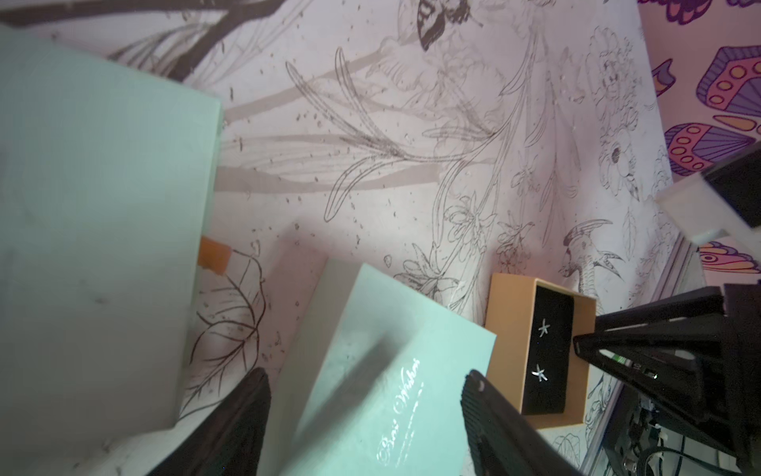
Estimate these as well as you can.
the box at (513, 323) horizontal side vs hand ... Right.
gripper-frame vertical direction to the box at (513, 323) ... Down.
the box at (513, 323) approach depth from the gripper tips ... 70 mm.
